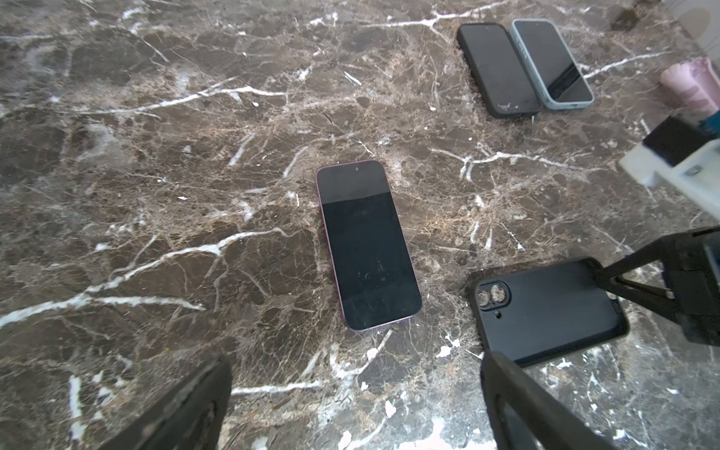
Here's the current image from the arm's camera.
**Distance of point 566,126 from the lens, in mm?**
328mm

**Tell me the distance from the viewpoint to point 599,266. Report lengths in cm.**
25.8cm

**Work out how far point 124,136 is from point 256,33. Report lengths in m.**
0.187m

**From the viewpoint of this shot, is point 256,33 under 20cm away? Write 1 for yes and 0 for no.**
0

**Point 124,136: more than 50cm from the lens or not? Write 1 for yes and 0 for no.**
0

